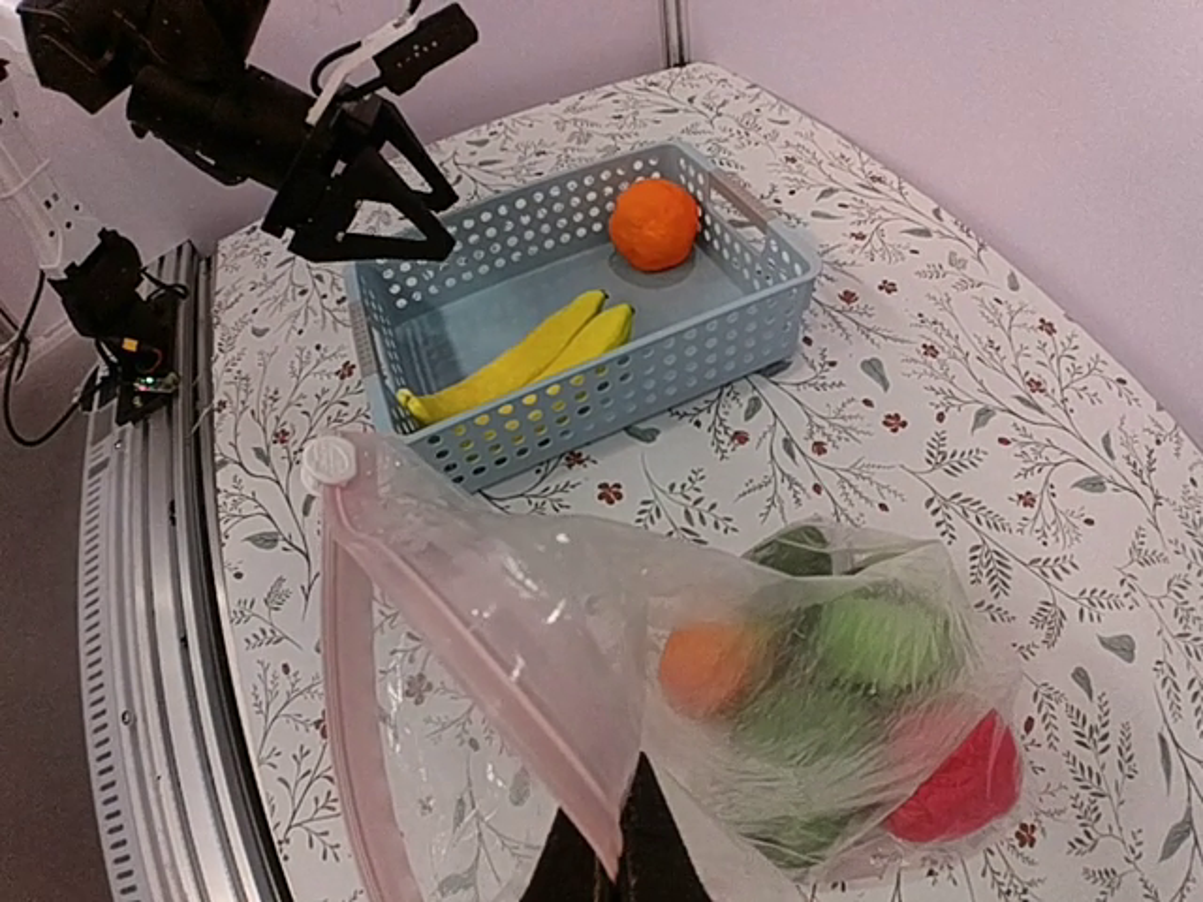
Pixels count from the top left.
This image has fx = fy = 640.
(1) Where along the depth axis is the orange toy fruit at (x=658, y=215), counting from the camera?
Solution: 46.6 cm
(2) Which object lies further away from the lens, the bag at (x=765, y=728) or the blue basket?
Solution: the blue basket
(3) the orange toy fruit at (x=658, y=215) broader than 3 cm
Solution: yes
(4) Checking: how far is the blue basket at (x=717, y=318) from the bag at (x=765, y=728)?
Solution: 22.8 cm
